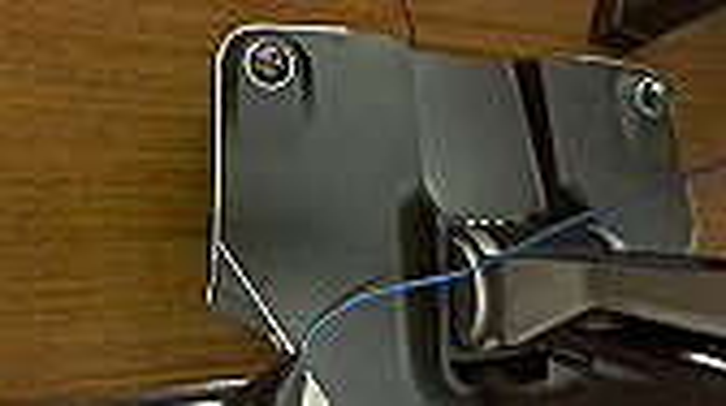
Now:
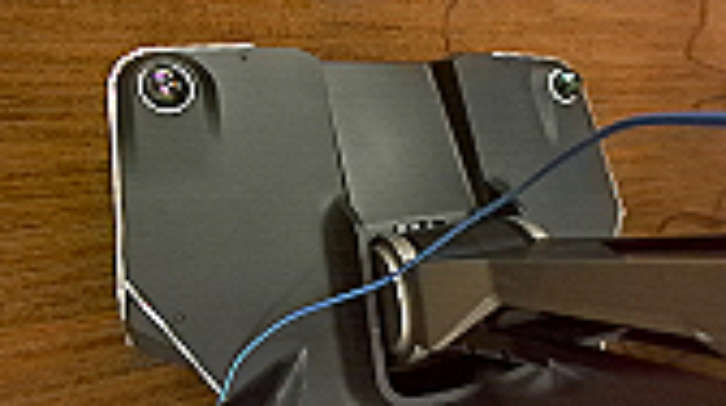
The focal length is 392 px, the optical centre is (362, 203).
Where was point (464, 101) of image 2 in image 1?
[546, 103]
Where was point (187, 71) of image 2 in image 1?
[288, 50]
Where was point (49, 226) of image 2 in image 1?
[133, 183]
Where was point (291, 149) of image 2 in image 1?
[377, 134]
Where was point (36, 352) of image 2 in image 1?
[114, 296]
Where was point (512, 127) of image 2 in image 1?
[592, 133]
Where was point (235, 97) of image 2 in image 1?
[329, 79]
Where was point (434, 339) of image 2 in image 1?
[512, 332]
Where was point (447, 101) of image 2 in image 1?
[527, 101]
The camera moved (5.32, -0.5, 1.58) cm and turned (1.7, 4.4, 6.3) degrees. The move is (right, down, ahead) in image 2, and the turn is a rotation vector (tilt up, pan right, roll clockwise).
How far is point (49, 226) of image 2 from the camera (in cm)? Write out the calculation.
Match in image 1: (133, 183)
Lens distortion: small
Corrected for the turn = (133, 183) rotated by (-1.7, -4.4, -6.3) degrees = (91, 222)
Shift in x = 91 − 49 = 42 px
Pixels from centre = 91 − 362 = -271 px
Depth = (focal length × move right − pixels from centre × move ahead) ÷ shift = (392 × 5.32 − (-271) × 1.58) ÷ 42 = (2085.44 − (-428.18)) ÷ 42 = 2513.62 ÷ 42 = 59.8 cm
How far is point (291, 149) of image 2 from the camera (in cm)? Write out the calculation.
Match in image 1: (377, 134)
Lens distortion: small
Corrected for the turn = (377, 134) rotated by (-1.7, -4.4, -6.3) degrees = (340, 146)
Shift in x = 340 − 291 = 49 px
Pixels from centre = 340 − 362 = -22 px
Depth = (focal length × move right − pixels from centre × move ahead) ÷ shift = (392 × 5.32 − (-22) × 1.58) ÷ 49 = (2085.44 − (-34.76)) ÷ 49 = 2120.2 ÷ 49 = 43.3 cm
